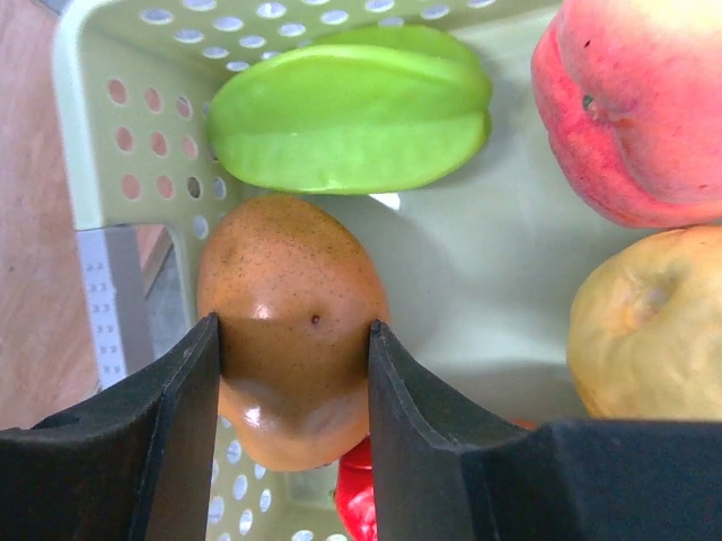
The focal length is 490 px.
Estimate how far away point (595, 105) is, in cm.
11.7
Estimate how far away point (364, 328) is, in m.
0.141
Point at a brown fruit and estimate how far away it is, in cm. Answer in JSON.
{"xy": [292, 265], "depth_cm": 13.7}
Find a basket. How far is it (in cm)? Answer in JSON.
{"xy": [84, 135], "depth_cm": 14.1}
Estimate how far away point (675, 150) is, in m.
0.100
